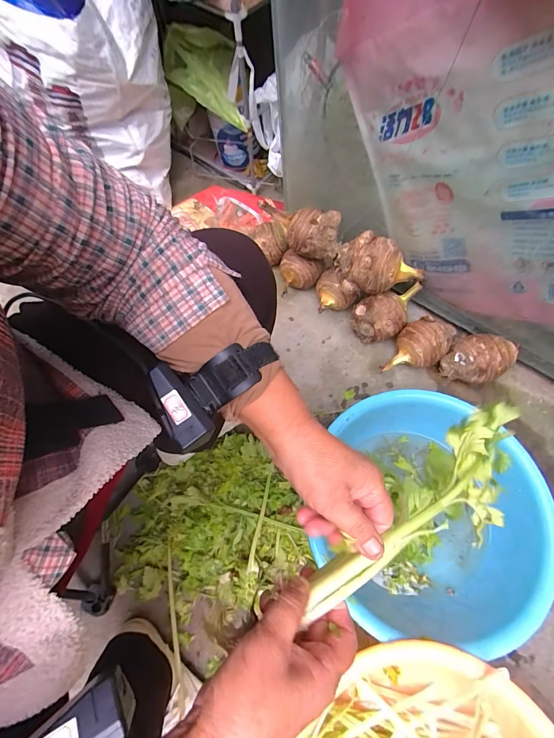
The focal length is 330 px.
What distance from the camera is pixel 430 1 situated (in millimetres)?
390

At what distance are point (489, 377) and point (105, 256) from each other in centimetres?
69.0

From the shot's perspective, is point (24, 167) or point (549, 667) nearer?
point (24, 167)

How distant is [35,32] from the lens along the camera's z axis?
558 millimetres

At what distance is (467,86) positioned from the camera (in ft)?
1.339

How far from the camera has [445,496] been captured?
29.0 cm

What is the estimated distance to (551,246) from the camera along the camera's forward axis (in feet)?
1.641

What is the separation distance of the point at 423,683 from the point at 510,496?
0.323 metres

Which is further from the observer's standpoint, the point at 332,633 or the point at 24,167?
the point at 332,633

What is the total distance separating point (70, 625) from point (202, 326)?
26.4 centimetres

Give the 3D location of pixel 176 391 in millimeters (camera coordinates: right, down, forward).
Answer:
(-80, 18, 266)

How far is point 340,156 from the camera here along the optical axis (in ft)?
2.334

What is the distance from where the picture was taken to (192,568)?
22.33 inches

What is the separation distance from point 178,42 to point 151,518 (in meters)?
1.044

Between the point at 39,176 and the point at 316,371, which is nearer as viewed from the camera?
the point at 39,176

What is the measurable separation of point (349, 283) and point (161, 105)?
60.2cm

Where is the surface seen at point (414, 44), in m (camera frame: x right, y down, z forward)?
(0.182, -0.430, 0.441)

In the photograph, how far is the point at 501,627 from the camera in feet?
1.510

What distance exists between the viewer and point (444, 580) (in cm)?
58.2

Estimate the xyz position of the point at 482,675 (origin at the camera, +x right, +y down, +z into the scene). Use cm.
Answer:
(26.0, 38.8, 42.3)

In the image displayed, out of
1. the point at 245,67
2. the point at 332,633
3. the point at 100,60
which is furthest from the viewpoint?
the point at 245,67

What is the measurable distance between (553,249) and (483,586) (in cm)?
53.8

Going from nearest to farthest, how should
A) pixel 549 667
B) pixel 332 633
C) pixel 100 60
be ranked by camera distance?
1. pixel 332 633
2. pixel 549 667
3. pixel 100 60
